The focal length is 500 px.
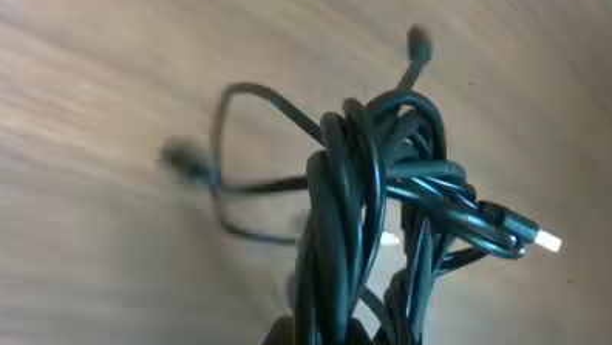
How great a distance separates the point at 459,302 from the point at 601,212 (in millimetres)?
300

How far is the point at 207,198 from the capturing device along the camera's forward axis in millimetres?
282

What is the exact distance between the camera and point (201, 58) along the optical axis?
27.9 centimetres

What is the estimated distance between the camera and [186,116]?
0.898 feet

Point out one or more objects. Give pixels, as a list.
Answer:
- cables [365,181]
- silvery plug [540,242]

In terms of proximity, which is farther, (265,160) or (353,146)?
(265,160)

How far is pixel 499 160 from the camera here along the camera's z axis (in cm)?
46.3

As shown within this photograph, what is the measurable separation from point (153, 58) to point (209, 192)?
3.07 inches

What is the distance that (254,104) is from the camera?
0.982 feet

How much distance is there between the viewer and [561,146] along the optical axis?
0.537 m

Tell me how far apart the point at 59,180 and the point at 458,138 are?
1.011 feet

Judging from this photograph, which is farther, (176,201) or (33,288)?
(176,201)

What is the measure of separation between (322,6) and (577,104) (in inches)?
14.77

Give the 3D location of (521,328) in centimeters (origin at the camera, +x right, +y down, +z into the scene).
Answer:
(21.4, 15.5, 49.1)

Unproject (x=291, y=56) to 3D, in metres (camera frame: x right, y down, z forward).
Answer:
(-0.009, -0.073, 0.315)

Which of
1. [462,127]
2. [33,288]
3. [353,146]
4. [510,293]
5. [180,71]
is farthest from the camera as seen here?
[510,293]

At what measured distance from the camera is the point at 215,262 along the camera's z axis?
0.940 feet

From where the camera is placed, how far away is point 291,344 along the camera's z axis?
80 mm
